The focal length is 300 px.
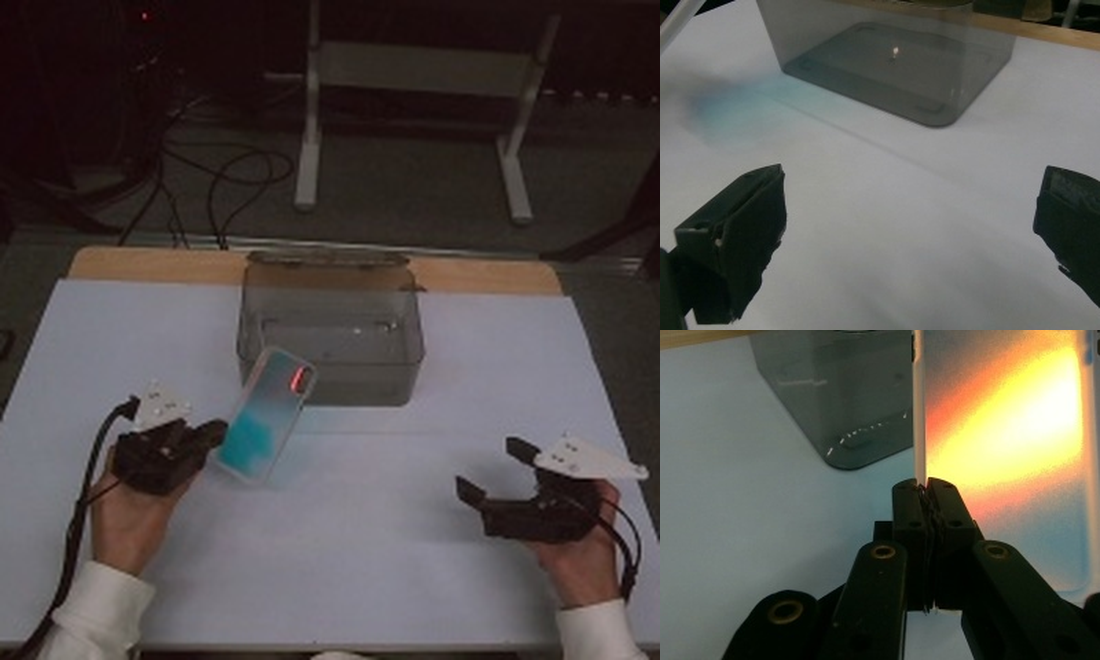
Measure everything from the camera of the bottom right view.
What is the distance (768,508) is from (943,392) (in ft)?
0.443

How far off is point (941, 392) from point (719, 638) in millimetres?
152

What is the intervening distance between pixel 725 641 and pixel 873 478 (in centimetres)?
12.8

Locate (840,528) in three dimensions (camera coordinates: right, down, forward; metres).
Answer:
(-0.024, 0.021, 0.188)

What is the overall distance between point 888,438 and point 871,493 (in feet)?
0.158

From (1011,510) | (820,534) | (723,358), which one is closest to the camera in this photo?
(1011,510)

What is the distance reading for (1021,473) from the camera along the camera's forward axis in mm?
101

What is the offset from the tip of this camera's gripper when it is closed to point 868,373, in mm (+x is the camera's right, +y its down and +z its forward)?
(-21, -73, 48)

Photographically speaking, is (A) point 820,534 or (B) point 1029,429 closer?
(B) point 1029,429

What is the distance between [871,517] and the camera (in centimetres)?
19.4

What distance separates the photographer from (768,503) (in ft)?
0.638

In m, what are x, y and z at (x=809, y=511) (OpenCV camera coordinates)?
(-0.045, 0.011, 0.193)

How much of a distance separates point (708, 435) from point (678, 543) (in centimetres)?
8.9

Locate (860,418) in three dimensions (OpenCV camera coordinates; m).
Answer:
(-0.012, -0.049, 0.192)

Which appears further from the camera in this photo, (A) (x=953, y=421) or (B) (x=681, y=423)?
(B) (x=681, y=423)

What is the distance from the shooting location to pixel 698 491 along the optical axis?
196mm

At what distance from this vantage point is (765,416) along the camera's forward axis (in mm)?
243

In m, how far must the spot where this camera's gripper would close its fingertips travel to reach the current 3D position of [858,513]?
0.087

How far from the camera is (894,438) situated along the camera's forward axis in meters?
0.227

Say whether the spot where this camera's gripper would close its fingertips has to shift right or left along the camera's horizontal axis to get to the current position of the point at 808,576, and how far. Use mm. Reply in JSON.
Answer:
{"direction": "left", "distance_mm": 55}

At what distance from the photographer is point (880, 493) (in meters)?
0.207

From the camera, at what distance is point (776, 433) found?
0.762 ft

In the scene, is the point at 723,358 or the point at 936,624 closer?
the point at 936,624

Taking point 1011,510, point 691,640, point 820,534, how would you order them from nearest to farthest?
point 1011,510 → point 691,640 → point 820,534

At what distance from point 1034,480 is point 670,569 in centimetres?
18.4

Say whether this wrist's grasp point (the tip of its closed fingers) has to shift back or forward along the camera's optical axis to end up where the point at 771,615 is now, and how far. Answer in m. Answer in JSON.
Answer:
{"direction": "back", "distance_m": 0.056}

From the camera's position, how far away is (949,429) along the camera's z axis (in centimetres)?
10.5
